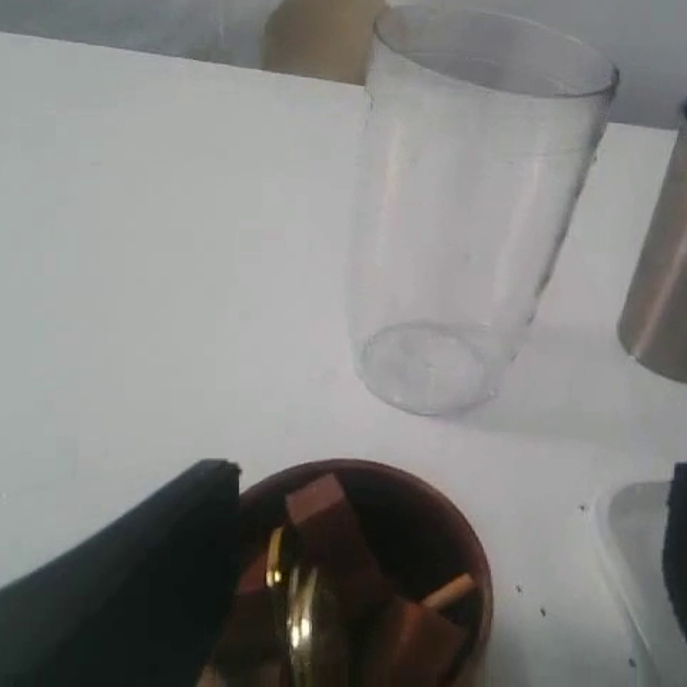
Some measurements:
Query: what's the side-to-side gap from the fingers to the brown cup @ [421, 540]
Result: Left: 0.7 centimetres
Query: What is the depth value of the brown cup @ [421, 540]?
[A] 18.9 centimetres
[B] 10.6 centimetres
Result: [A] 18.9 centimetres
